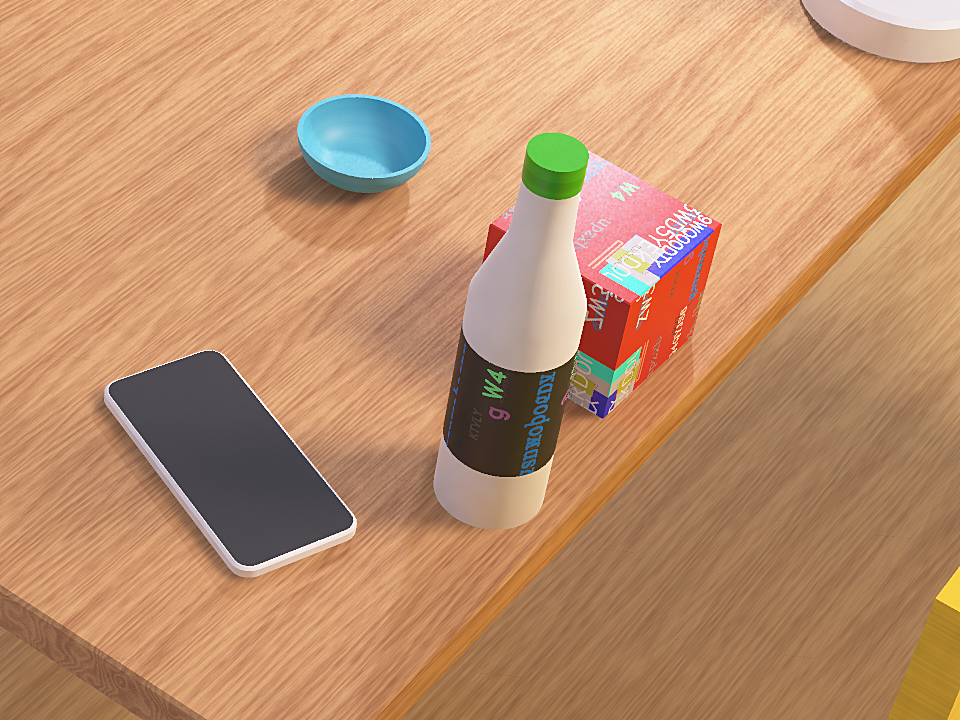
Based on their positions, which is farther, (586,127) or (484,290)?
(586,127)

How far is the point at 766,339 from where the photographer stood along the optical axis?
8.797ft

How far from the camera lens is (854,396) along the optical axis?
263.4 centimetres

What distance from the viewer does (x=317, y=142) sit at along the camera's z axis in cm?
152.6

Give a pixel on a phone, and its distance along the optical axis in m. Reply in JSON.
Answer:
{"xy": [230, 463], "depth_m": 1.320}

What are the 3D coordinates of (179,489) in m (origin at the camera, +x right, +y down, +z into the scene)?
(-0.156, 0.067, 1.301)

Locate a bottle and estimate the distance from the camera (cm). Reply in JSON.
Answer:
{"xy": [517, 349], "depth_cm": 123.5}

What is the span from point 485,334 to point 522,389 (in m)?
0.036

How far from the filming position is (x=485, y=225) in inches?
59.26

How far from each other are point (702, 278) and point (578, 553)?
1022 mm

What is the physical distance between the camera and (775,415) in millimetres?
2596

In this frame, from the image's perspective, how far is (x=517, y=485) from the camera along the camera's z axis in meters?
1.303

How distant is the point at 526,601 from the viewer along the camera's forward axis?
2.359 metres

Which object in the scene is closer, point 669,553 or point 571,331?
point 571,331

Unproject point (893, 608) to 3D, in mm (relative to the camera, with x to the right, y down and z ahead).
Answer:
(399, 240, 2419)

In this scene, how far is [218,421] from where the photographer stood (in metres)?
1.341

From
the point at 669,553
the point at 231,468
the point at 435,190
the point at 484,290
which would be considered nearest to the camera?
the point at 484,290

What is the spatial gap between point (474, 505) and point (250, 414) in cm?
13.4

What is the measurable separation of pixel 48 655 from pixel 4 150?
0.369 m
